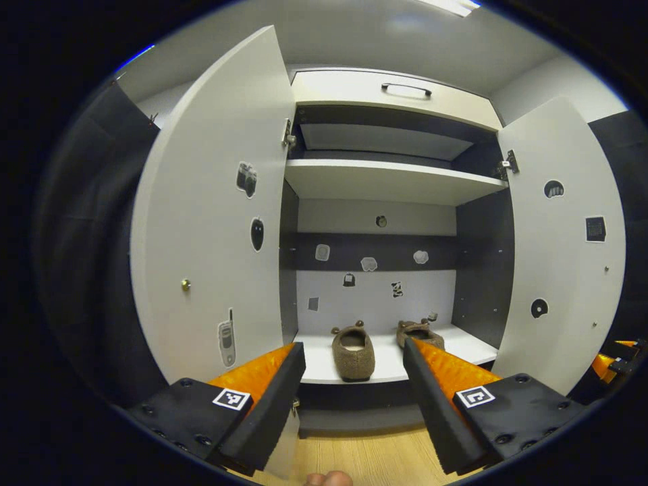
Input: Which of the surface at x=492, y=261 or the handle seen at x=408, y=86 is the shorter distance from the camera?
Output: handle seen at x=408, y=86
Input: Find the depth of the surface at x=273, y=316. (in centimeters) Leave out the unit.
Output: 29.9
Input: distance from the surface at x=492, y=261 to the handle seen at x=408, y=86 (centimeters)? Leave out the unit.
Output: 50.9
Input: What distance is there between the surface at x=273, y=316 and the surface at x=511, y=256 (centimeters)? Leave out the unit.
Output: 48.0
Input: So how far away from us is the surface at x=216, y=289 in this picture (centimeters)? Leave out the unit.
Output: 15.4
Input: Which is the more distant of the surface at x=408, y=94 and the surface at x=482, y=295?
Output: surface at x=482, y=295
